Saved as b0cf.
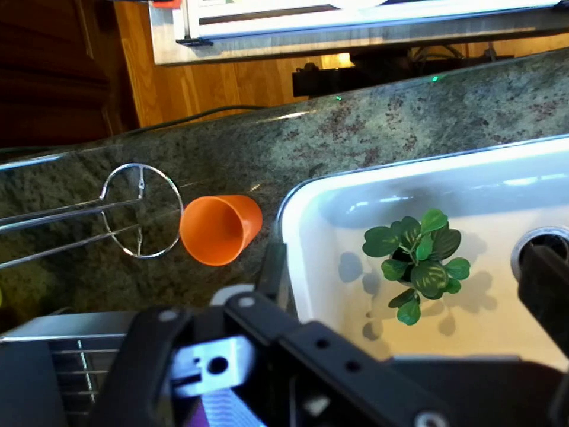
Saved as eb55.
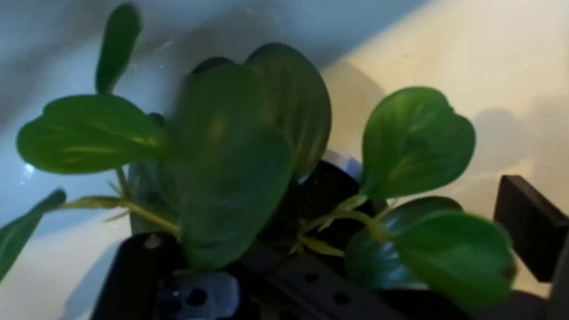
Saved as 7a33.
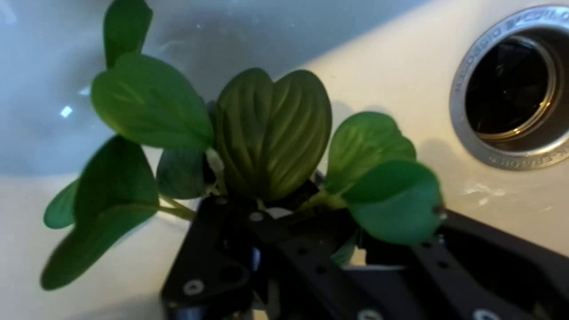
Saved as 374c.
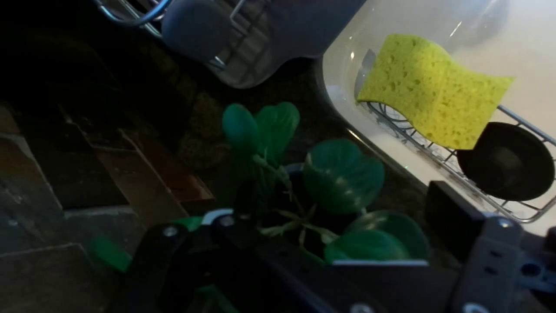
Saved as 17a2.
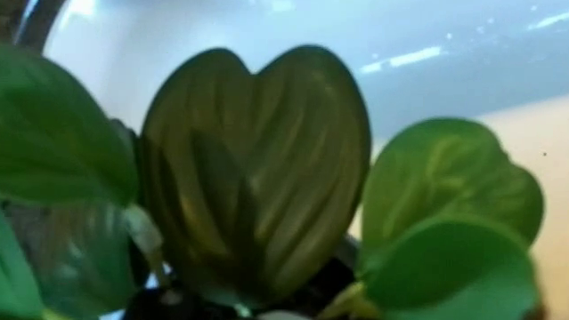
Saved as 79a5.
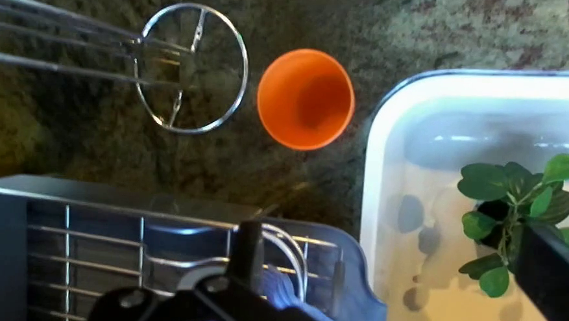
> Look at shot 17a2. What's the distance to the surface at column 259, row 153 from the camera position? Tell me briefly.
The depth of the surface at column 259, row 153 is 137mm.
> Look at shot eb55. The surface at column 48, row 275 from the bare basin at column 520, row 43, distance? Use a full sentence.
The segment joining the surface at column 48, row 275 and the bare basin at column 520, row 43 has a length of 260mm.
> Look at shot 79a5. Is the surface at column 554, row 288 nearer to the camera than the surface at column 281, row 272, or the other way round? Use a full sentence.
Checking the surface at column 281, row 272 against the surface at column 554, row 288, the one with less depth is the surface at column 554, row 288.
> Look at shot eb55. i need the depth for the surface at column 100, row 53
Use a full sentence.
By my estimate, the surface at column 100, row 53 is 188mm from the camera.
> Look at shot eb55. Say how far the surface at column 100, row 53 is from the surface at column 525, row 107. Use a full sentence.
A string stretched from the surface at column 100, row 53 to the surface at column 525, row 107 would measure 205mm.
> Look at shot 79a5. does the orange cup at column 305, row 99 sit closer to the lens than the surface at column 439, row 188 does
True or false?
true
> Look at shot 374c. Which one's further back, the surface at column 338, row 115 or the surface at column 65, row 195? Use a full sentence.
Looking at the surface at column 338, row 115 and the surface at column 65, row 195, the one further back is the surface at column 338, row 115.
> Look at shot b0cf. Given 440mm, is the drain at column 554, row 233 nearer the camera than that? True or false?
false
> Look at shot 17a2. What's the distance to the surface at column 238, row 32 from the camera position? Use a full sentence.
The depth at the surface at column 238, row 32 is 363mm.
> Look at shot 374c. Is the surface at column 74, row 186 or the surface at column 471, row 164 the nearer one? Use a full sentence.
Looking at the surface at column 74, row 186 and the surface at column 471, row 164, the camera sits closer to the surface at column 74, row 186.
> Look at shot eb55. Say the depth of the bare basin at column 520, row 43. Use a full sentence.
The z-distance from the camera to the bare basin at column 520, row 43 is 198mm.
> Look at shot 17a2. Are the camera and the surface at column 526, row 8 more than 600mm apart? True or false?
false
